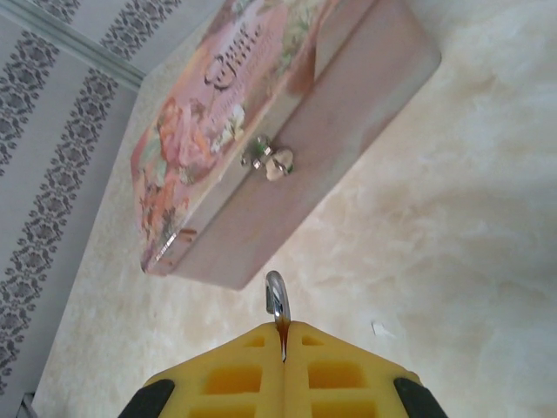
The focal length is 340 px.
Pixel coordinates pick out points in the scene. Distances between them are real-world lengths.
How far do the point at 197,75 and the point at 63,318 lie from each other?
0.57m

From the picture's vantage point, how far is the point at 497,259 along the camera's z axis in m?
0.16

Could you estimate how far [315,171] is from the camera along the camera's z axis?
0.776ft

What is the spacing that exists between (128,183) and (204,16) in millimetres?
354

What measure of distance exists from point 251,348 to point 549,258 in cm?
14.5

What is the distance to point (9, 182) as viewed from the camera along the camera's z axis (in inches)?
26.41

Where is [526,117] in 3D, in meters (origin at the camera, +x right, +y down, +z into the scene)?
(0.127, -0.049, 0.174)

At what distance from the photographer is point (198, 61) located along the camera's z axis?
305mm

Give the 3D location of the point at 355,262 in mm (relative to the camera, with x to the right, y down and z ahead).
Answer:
(49, 32, 220)

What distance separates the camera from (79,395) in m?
0.46

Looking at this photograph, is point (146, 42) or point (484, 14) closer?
point (484, 14)

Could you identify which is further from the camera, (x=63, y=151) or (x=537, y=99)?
(x=63, y=151)

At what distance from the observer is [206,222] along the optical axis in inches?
8.92

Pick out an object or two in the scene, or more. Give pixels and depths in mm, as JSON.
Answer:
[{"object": "pink tin", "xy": [260, 131], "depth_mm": 199}]

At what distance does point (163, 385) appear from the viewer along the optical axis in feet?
0.20

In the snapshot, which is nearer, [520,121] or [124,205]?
[520,121]

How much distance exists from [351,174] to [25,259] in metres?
0.71

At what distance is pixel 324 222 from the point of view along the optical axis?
25.0 cm
